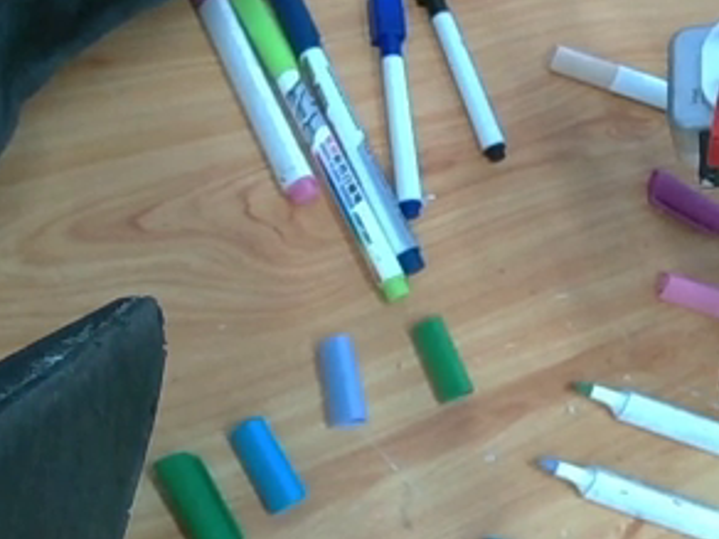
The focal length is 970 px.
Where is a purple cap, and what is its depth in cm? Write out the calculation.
Pixel: (338, 358)
Opposite edges: (335, 336), (348, 424)
Size in the image = √((348 − 335)² + (424 − 336)²) = 89 px
Real size ≈ 3.0 cm
Depth = focal length × real size ÷ size in the image = 970 × 3.0 ÷ 89 = 32.7 cm
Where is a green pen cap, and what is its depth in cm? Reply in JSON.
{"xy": [257, 18], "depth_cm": 38.5}
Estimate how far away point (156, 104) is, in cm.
36.3
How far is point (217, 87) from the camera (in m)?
0.376
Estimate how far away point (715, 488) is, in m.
0.370
